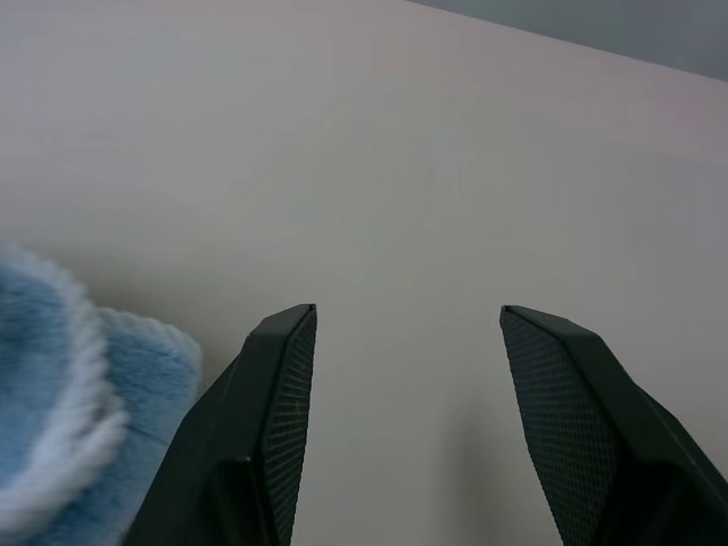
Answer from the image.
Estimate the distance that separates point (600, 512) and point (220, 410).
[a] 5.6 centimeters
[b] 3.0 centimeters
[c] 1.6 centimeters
a
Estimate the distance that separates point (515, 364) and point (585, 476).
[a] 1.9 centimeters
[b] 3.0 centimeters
b
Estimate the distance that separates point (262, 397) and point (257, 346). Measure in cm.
1.1 centimeters
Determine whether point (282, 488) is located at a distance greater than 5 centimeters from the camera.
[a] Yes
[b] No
a
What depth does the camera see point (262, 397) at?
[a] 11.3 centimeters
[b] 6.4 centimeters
b
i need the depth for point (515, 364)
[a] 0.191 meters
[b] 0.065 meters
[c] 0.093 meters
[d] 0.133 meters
c
